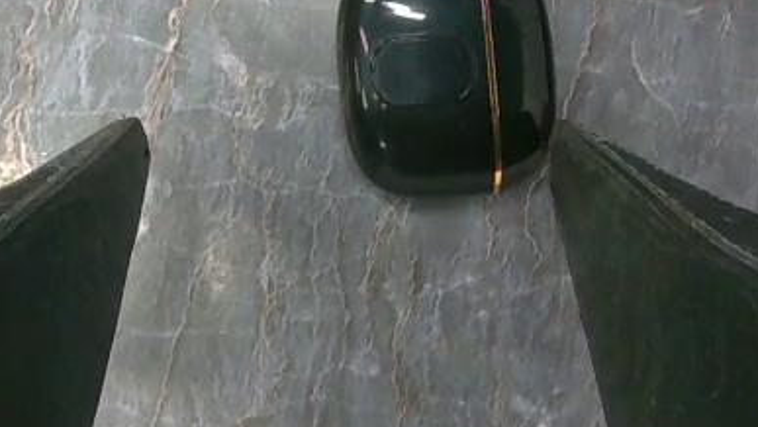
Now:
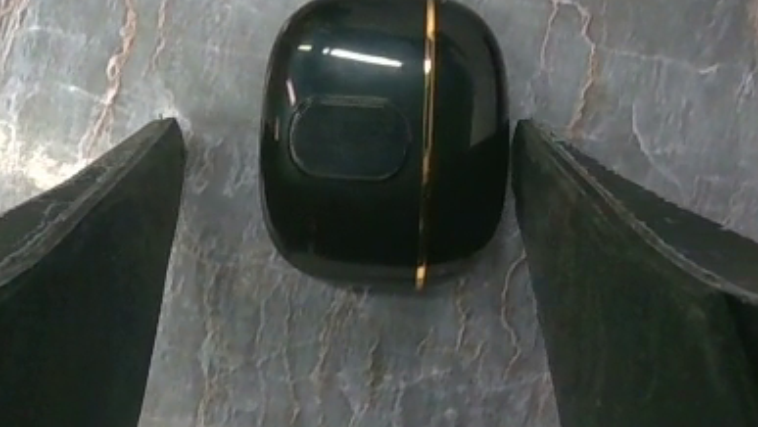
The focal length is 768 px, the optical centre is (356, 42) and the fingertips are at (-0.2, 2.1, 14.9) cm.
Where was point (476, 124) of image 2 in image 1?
[527, 51]
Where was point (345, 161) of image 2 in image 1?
[422, 88]
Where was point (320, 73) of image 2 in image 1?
[388, 17]
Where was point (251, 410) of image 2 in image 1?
[307, 320]
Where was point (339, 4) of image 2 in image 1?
out of view
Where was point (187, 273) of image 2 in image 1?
[246, 201]
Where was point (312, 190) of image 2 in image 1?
[389, 117]
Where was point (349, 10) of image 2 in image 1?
out of view
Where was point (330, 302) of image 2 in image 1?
[374, 221]
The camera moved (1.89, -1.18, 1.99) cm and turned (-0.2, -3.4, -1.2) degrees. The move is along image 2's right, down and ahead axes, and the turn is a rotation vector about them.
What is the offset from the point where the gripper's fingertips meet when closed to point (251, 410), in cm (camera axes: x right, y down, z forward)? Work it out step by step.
Same point in image 1: (307, 320)
Lens distortion: small
Without the rotation = (307, 320) rotated by (0.2, 3.4, 1.2) degrees = (347, 316)
Disparity in x = 347 − 251 = 96 px
Pixels from centre = 347 − 356 = -9 px
Depth = (focal length × move right − pixels from centre × move ahead) ÷ disparity = (768 × 1.89 − (-9) × 1.99) ÷ 96 = (1451.52 − (-17.91)) ÷ 96 = 1469.43 ÷ 96 = 15.3 cm
Right of the camera = (x − centre x) × depth ÷ focal length = (251 − 356) × 15.3 ÷ 768 = -2.1 cm
Down from the camera = (y − centre y) × depth ÷ focal length = (410 − 42) × 15.3 ÷ 768 = 7.3 cm
Offset = (right, down, depth) − fingertips = (-2.1, 7.3, 15.3) − (-0.2, 2.1, 14.9) = (-1.9, 5.2, 0.4) cm
Would closing now pinch that exact spot? no
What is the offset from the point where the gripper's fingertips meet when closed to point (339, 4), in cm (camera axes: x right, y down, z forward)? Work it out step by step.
Same point in image 1: out of view, so can't triangulate
Estimated depth ≈ 13.8 cm
Right of the camera = (x − centre x) × depth ÷ focal length = (339 − 356) × 13.8 ÷ 768 = -0.3 cm
Down from the camera = (y − centre y) × depth ÷ focal length = (4 − 42) × 13.8 ÷ 768 = -0.7 cm
Offset = (right, down, depth) − fingertips = (-0.3, -0.7, 13.8) − (-0.2, 2.1, 14.9) = (-0.1, -2.8, -1.1) cm
Would closing now pinch that exact spot? no
